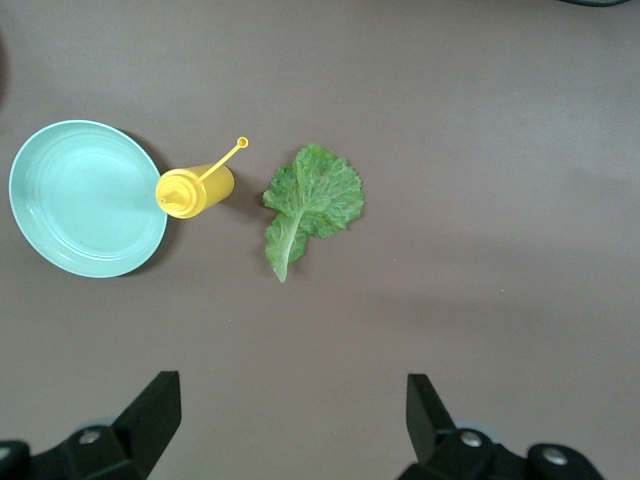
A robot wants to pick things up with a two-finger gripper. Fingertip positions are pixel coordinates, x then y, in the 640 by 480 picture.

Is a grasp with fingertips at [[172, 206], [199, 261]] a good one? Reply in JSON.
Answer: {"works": false, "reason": "finger_hits_object"}

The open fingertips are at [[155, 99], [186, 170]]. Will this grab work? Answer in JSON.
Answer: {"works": false, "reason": "finger_hits_object"}

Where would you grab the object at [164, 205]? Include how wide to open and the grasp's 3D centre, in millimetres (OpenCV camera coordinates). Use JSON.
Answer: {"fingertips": [[178, 229], [206, 148]], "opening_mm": 84, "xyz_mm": [-125, -50, 372]}

